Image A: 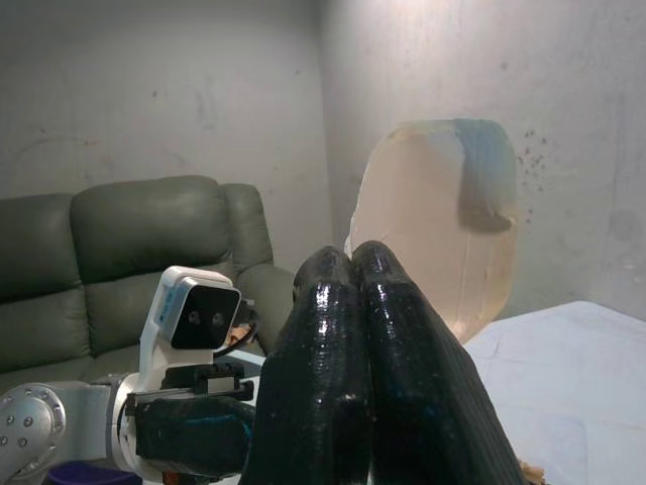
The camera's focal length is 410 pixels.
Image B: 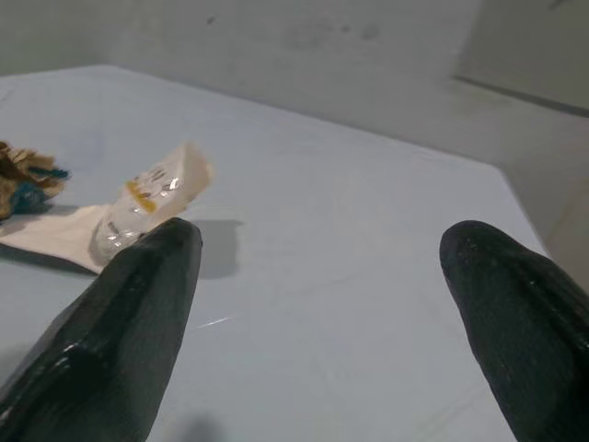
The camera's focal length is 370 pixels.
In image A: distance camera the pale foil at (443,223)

0.144 metres

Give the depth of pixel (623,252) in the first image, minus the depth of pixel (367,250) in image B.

0.414 metres

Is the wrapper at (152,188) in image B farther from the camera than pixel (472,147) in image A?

Yes

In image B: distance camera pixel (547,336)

0.063 metres

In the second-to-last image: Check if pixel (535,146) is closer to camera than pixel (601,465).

No

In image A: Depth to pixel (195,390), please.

0.223 metres

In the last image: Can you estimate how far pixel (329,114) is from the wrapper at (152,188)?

0.644 metres

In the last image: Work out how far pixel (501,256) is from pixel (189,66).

0.890 metres

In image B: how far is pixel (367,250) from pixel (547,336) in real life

0.264 metres

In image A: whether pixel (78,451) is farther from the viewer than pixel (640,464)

No

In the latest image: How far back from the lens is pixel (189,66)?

0.845 metres

